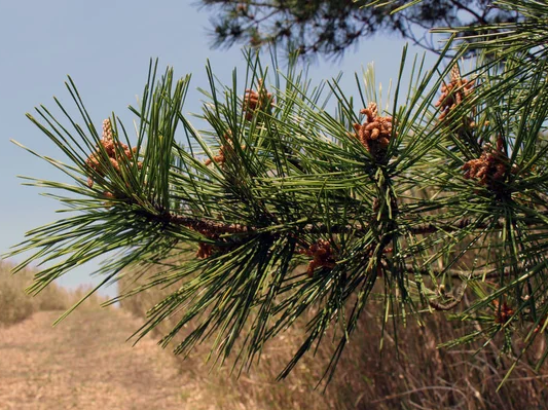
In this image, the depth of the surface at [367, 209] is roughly 614mm.
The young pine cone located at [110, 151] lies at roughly 568mm from the camera.
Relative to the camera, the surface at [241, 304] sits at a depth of 605mm.
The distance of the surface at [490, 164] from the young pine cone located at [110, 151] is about 282mm.
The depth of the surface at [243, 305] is 618mm.
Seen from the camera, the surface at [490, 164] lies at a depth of 547mm.
